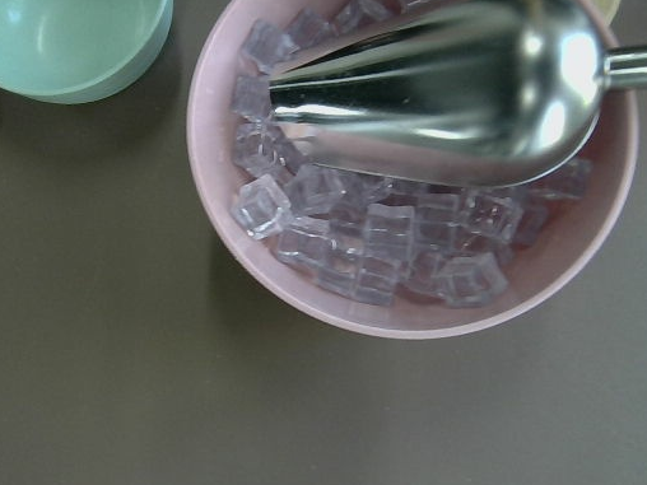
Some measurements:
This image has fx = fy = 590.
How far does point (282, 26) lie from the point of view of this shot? 0.316 meters
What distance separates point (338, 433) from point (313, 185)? 0.145 meters
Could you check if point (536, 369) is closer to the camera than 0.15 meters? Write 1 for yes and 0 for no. 0
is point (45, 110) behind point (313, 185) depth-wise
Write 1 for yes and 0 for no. 1
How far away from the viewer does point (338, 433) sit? 0.340 meters
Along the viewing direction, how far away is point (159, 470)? 0.343 meters
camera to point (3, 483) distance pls 0.348 meters
